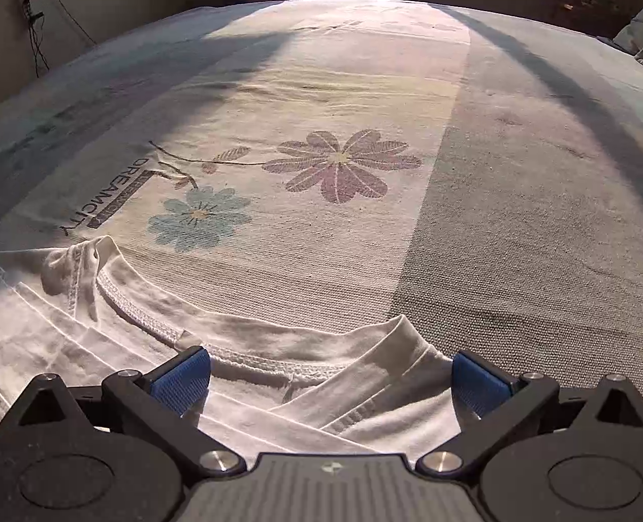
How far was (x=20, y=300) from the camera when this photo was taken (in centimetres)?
18.5

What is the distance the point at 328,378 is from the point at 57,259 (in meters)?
0.194

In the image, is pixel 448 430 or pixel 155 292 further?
pixel 155 292

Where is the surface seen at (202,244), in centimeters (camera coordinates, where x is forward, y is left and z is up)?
(21.8, 7.1, 1.0)

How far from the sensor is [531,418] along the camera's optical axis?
66 millimetres

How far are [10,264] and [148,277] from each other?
0.459ft

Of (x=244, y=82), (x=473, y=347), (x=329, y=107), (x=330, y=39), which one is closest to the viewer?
(x=473, y=347)

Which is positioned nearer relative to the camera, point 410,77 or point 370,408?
point 370,408

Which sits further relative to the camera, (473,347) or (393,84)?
(393,84)

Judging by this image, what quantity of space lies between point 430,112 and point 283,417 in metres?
0.293

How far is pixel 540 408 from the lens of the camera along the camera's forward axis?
69mm

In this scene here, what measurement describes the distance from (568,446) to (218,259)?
0.624 feet

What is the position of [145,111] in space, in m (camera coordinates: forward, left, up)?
(0.384, 0.209, 0.176)

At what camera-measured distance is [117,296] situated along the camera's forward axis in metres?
0.191

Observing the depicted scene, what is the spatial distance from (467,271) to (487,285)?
0.045ft

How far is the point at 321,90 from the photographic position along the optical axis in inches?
14.73

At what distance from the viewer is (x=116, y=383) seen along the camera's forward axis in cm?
7.8

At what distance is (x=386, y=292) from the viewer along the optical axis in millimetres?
181

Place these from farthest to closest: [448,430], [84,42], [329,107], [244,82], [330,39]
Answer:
[84,42]
[330,39]
[244,82]
[329,107]
[448,430]

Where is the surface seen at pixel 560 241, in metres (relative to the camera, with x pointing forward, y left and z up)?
(0.193, -0.143, 0.012)

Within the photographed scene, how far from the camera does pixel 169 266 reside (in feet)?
0.680

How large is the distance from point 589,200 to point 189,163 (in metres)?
0.312

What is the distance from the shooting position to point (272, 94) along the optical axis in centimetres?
37.6
